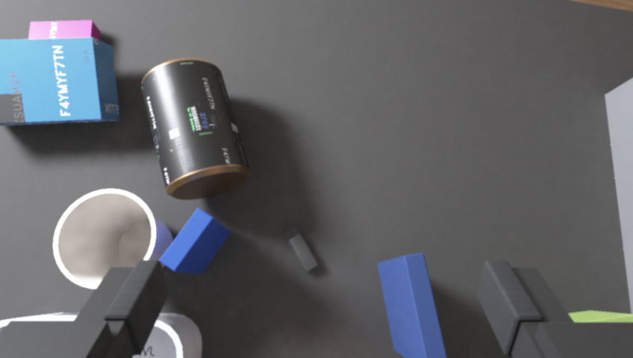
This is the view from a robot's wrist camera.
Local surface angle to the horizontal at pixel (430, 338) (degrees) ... 0°
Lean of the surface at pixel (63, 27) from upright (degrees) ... 90°
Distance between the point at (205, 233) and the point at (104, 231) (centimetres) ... 10.6 cm
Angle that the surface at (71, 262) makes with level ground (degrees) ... 82°
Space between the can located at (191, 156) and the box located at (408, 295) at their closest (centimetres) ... 14.2 cm
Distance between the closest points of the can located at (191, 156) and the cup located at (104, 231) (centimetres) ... 2.0 cm
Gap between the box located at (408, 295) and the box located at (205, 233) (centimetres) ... 14.2 cm
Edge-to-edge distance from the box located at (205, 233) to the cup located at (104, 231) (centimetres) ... 0.8 cm
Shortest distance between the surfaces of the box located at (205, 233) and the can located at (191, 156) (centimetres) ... 2.7 cm
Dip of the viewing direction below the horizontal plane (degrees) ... 75°
